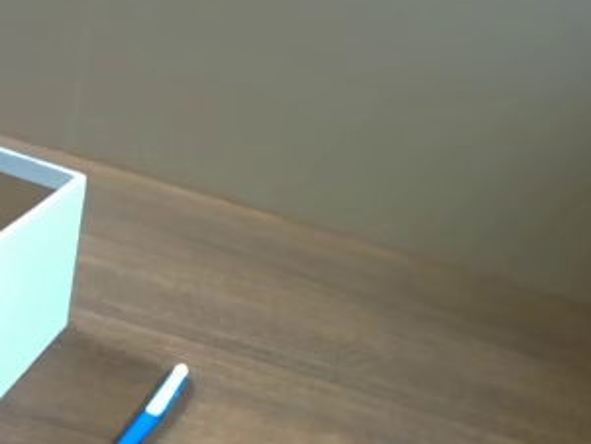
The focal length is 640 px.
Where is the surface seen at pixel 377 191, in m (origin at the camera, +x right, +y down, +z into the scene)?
(0.081, -0.029, 0.615)

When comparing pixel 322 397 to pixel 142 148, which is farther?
pixel 142 148

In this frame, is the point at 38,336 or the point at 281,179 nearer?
the point at 38,336

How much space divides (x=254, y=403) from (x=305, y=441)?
39 mm

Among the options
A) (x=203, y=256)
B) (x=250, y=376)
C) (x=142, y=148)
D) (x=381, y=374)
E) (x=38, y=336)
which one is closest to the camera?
(x=38, y=336)

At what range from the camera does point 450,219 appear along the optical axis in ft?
2.036

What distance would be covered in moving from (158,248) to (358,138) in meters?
0.211

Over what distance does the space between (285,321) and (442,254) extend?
0.234m

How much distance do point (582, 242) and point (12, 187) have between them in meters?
0.513

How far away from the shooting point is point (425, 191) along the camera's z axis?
61.1cm

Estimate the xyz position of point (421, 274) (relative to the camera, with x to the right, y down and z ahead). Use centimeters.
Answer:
(12.1, 5.0, 60.1)

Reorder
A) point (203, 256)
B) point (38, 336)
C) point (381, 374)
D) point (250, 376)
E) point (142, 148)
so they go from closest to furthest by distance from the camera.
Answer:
point (38, 336) < point (250, 376) < point (381, 374) < point (203, 256) < point (142, 148)

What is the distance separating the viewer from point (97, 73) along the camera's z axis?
593mm

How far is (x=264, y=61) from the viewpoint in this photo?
1.882ft

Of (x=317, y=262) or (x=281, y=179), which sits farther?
(x=281, y=179)

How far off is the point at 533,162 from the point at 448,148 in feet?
0.268

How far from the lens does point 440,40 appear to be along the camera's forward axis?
1.808 ft

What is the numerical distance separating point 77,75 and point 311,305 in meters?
0.304

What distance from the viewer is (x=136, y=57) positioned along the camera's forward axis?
1.913 feet

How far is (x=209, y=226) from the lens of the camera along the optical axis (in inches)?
22.45

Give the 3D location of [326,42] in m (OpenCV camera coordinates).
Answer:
(0.029, -0.156, 0.561)

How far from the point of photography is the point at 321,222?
63.5 cm

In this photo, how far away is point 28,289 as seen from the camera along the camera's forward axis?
12.65 inches
